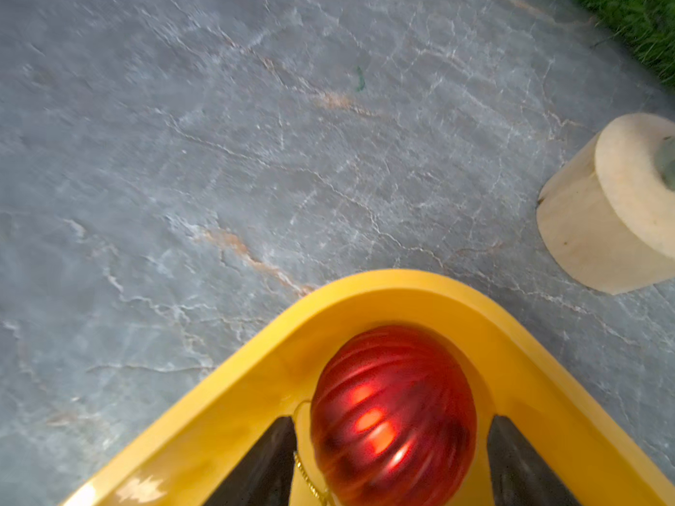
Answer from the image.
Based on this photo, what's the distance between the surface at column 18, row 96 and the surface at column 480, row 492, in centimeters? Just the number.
28.2
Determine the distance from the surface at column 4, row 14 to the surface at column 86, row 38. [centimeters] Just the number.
4.3
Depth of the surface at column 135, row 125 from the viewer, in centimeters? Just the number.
18.9
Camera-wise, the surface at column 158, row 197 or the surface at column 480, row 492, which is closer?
surface at column 480, row 492
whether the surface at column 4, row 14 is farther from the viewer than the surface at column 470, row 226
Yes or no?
yes
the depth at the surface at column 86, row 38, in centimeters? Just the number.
20.7
